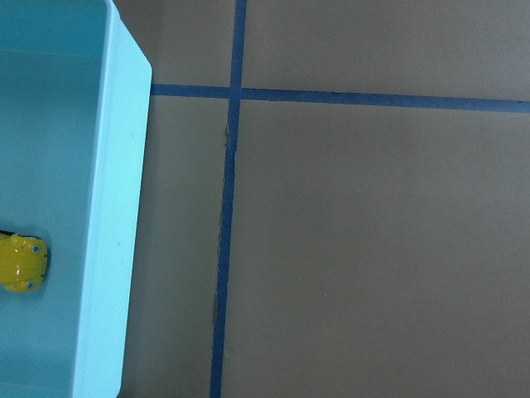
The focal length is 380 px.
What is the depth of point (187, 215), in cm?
34.6
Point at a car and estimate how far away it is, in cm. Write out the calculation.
Position in the image: (21, 264)
Opposite edges: (24, 235), (24, 292)
Span in the image = 292 − 235 = 57 px
Physical span ≈ 4.9 cm
Depth = focal length × physical span / span in the image = 380 × 4.9 / 57 = 32.7 cm
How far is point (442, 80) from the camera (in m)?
0.338
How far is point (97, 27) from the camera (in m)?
0.292
